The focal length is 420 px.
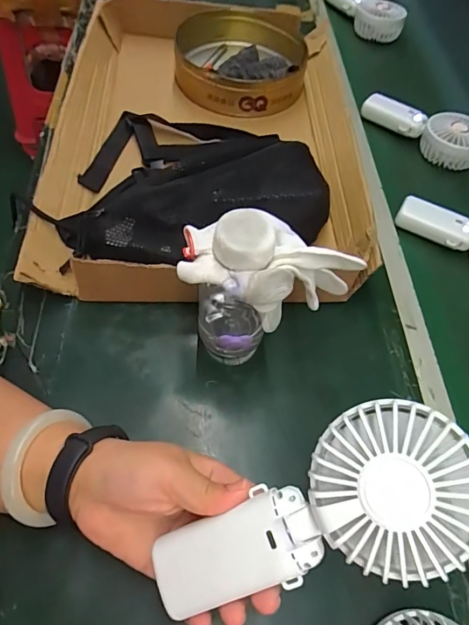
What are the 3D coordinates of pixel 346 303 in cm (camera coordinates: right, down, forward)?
(11.9, -0.9, 43.8)

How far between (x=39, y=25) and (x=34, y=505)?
1.284m

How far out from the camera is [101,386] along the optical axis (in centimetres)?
37.3

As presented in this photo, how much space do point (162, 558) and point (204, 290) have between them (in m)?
0.214

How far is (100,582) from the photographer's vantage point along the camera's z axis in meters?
0.299

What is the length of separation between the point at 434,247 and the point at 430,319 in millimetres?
94

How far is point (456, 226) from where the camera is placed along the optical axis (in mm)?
500

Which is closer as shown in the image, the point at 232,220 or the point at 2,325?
the point at 232,220

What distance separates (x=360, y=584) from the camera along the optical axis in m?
0.307

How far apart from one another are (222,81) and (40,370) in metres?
0.431

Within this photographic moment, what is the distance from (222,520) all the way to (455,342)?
16.91 inches

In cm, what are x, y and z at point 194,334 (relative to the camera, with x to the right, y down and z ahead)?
(-3.9, 2.2, 41.1)

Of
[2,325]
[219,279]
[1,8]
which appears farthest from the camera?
[1,8]

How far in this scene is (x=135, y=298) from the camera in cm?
42.2

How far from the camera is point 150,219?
16.42 inches

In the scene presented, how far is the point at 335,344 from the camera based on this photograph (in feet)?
1.389

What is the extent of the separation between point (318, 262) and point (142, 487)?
18.8cm

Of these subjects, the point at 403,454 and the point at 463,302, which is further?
the point at 463,302

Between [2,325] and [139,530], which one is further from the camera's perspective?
[2,325]

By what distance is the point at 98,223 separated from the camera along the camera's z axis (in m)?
0.425

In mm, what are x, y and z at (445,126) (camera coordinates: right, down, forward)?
(297, -262, 589)

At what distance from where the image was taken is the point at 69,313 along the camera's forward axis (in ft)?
1.343

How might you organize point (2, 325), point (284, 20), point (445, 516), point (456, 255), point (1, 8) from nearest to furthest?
point (445, 516), point (2, 325), point (456, 255), point (284, 20), point (1, 8)
